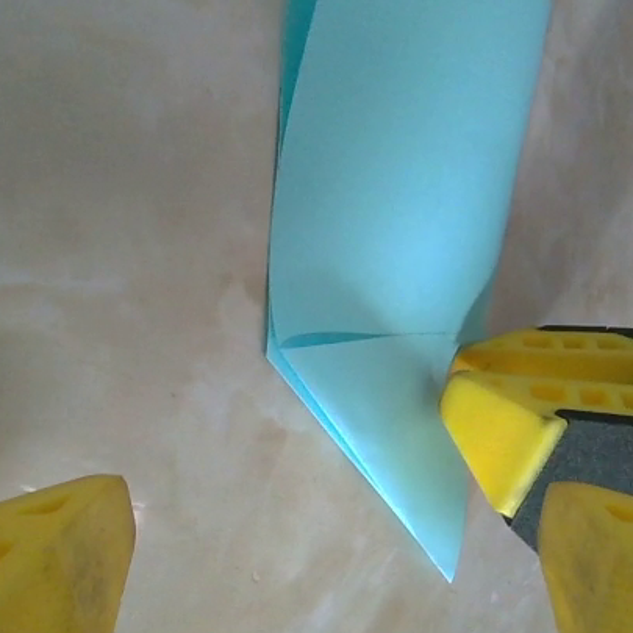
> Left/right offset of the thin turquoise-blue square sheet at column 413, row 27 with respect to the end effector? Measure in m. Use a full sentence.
The left/right gap between the gripper fingers and the thin turquoise-blue square sheet at column 413, row 27 measures 0.019 m right.
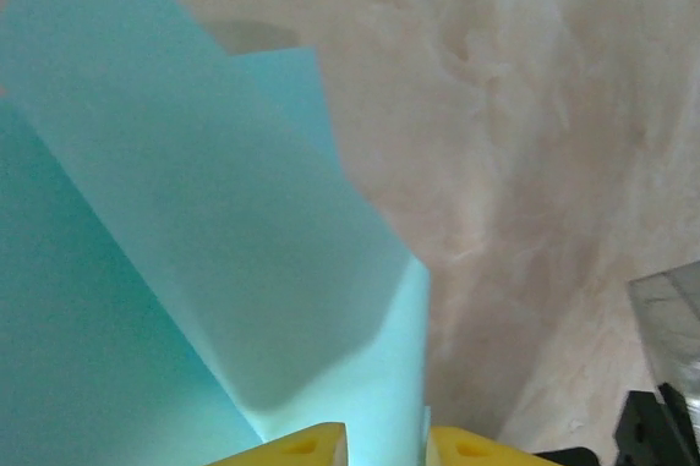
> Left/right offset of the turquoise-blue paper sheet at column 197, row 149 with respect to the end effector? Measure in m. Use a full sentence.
The left/right gap between the gripper fingers and the turquoise-blue paper sheet at column 197, row 149 measures 0.037 m left.
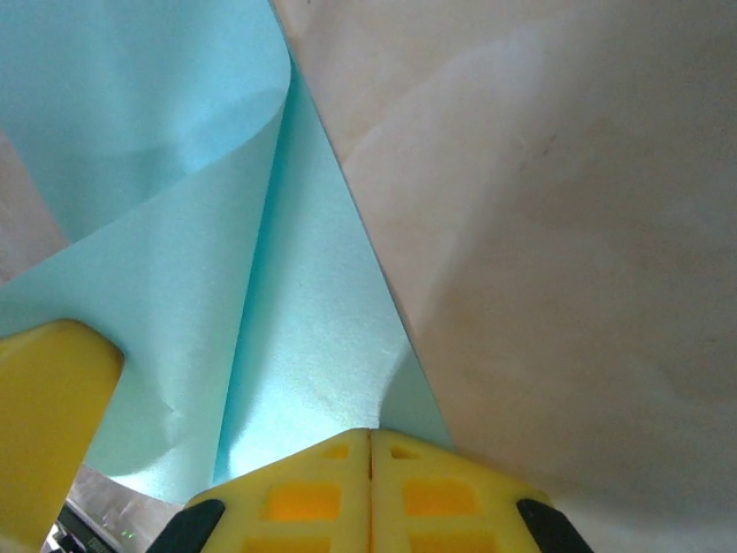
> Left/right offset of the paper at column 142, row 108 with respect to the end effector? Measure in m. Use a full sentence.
The left/right gap between the gripper fingers and the paper at column 142, row 108 measures 0.044 m left.
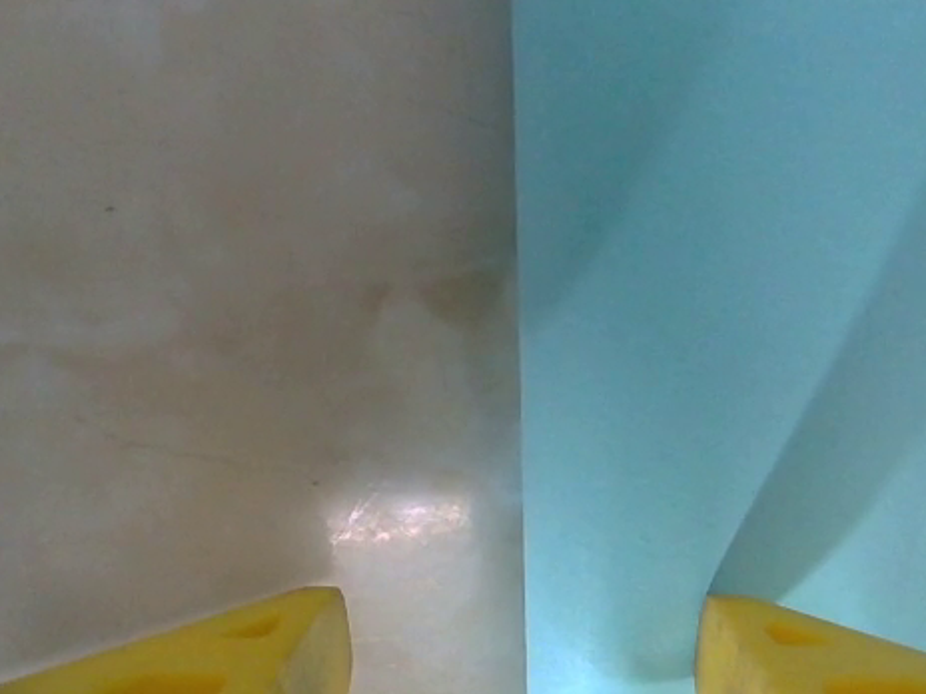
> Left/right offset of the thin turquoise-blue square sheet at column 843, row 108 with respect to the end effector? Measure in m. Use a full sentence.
The left/right gap between the gripper fingers and the thin turquoise-blue square sheet at column 843, row 108 measures 0.041 m right.
